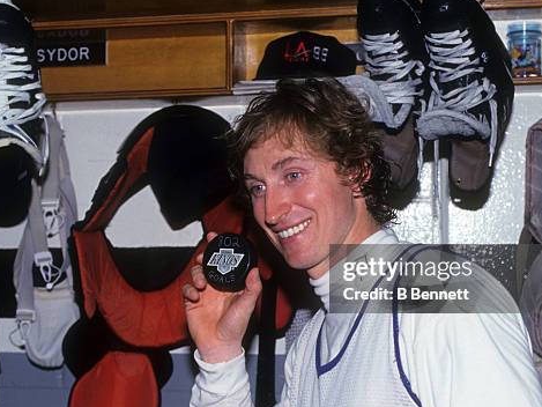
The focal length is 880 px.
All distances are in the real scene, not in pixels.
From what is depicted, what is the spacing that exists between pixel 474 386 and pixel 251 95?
0.87 meters

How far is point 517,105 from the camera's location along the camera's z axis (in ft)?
6.43

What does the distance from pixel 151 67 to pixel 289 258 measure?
2.65 ft

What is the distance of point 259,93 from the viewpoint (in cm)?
169

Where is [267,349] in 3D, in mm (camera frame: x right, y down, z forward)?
(-7, 311, 1878)

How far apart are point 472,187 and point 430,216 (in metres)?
0.27

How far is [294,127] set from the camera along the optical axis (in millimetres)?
1446

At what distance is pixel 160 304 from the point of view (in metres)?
2.00

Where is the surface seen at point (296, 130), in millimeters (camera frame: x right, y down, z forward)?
(42, -120, 1445)

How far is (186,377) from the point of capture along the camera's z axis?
2.06 m

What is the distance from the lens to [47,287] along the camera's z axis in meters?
1.99

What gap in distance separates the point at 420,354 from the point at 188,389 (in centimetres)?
101

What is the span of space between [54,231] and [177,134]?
0.36 m

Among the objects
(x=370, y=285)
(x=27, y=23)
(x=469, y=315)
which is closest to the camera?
(x=469, y=315)

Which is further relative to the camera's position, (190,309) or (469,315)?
(190,309)

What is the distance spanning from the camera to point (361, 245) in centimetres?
140

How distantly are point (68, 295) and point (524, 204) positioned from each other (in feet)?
3.42

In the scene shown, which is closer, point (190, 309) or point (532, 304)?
point (190, 309)

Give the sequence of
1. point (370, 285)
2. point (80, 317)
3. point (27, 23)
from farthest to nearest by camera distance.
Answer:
point (80, 317)
point (27, 23)
point (370, 285)

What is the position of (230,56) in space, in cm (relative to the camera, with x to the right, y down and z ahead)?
(-9, -31, 187)

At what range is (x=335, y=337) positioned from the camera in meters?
1.39

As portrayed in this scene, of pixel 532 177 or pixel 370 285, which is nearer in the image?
pixel 370 285

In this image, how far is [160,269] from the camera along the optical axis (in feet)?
6.78
